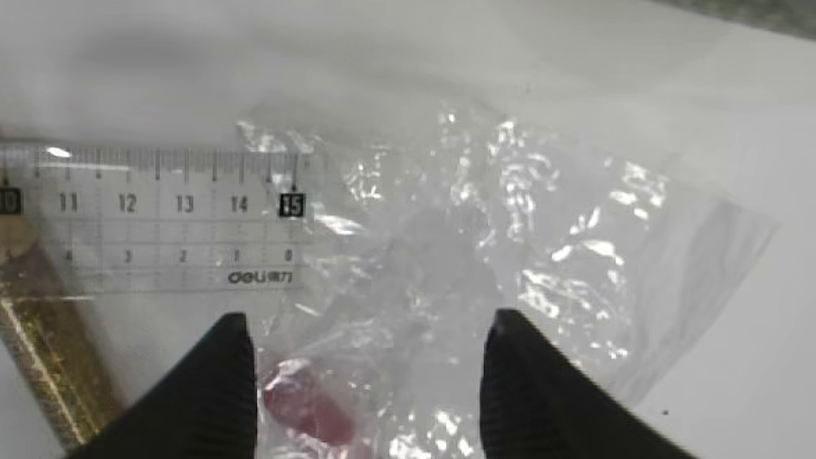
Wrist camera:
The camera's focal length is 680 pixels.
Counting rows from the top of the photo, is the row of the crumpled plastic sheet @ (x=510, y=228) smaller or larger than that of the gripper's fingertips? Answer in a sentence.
The row number is smaller for the crumpled plastic sheet @ (x=510, y=228).
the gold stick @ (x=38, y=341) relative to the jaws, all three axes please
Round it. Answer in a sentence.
Travel 6 centimeters left, 1 centimeter down and 1 centimeter forward.
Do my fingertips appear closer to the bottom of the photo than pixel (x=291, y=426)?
No.
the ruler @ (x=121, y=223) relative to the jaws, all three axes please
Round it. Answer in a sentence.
Travel 5 centimeters left, 2 centimeters up and 1 centimeter forward.
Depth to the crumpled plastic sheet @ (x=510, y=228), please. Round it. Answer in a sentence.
That's 18 centimeters.
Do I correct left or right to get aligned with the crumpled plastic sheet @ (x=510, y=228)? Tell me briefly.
Right, no doubt.
